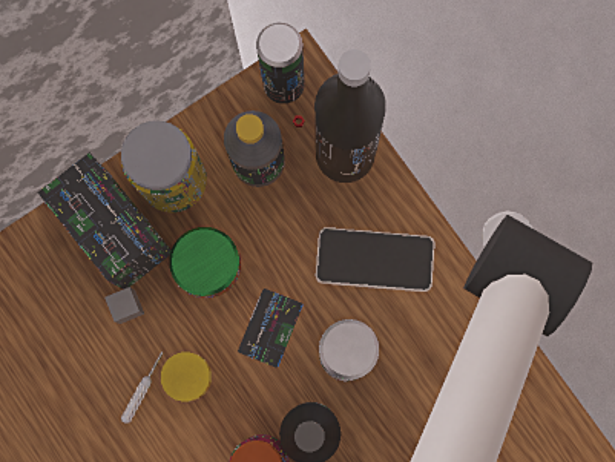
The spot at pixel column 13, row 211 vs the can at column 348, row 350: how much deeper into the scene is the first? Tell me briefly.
863 mm more distance.
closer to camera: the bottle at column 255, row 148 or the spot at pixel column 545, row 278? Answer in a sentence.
The nearer one is the spot at pixel column 545, row 278.
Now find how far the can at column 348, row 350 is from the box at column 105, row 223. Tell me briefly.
About 316 mm.
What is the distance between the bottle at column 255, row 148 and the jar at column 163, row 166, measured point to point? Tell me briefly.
roughly 105 mm
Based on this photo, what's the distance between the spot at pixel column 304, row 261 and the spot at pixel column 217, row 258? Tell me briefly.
Roughly 111 mm.
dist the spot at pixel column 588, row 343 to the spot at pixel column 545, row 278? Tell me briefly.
Looks like 1419 mm.
